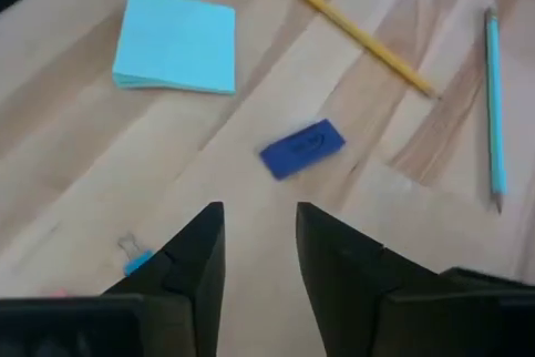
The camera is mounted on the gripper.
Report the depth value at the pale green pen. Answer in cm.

25.7

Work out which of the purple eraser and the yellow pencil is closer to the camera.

purple eraser

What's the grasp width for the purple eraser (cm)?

2.4

